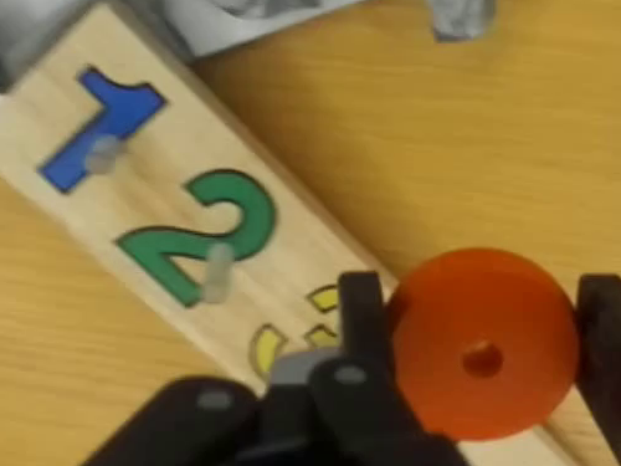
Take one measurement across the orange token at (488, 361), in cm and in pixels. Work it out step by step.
Actual span: about 3.6 cm
Endpoints: (472, 248), (499, 438)
Apparent span = sqrt((499 - 472)^2 + (438 - 248)^2) = 192 px
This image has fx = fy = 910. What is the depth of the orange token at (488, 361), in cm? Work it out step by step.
Depth = focal length * actual span / apparent span = 910 * 3.6 / 192 = 17.1 cm
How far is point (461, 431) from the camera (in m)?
0.169
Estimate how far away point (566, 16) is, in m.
0.240
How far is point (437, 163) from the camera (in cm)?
25.9
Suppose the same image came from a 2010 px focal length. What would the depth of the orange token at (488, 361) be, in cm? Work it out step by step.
Depth = focal length * actual span / apparent span = 2010 * 3.6 / 192 = 37.7 cm
